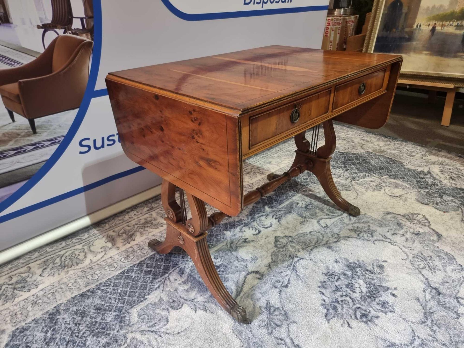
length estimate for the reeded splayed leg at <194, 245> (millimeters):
637
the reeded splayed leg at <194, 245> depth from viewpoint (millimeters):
1765
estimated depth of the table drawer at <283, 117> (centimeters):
147.5
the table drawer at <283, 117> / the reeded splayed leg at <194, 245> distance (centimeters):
64.5
